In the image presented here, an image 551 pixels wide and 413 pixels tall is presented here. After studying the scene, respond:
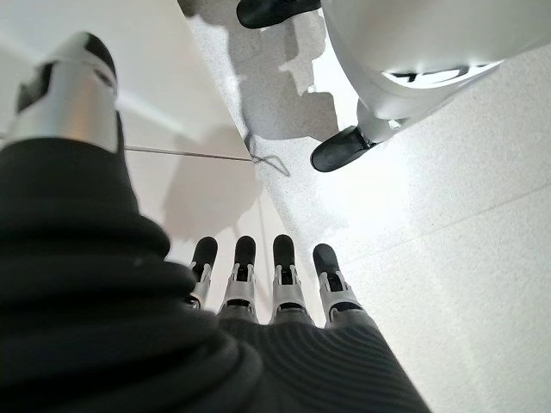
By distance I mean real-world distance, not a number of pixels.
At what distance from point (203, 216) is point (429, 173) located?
0.524 meters

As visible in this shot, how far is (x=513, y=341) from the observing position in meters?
0.562

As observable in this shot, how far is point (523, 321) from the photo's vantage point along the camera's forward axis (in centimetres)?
55.7

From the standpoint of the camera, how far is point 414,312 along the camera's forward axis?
58.4 cm

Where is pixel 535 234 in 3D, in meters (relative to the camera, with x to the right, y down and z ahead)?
(0.544, 0.087, 0.545)

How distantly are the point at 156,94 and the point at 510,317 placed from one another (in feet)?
2.504

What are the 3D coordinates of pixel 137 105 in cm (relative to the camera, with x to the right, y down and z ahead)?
(-9.1, -6.4, 20.4)

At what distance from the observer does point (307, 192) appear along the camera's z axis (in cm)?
60.1

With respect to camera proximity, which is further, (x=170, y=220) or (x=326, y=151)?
(x=326, y=151)

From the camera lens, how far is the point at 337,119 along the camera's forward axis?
1.916 ft

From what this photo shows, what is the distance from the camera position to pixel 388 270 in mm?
588

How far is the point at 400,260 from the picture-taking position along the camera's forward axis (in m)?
0.584

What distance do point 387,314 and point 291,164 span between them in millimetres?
384

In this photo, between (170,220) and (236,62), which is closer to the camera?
(170,220)

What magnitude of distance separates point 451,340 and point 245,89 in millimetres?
690

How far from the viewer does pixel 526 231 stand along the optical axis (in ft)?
1.793

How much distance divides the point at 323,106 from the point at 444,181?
0.955ft

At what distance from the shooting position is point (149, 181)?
0.174 meters

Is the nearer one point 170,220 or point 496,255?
point 170,220

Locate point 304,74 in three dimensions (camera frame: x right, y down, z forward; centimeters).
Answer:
(9.9, -25.2, 58.9)

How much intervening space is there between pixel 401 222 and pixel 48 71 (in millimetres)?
631
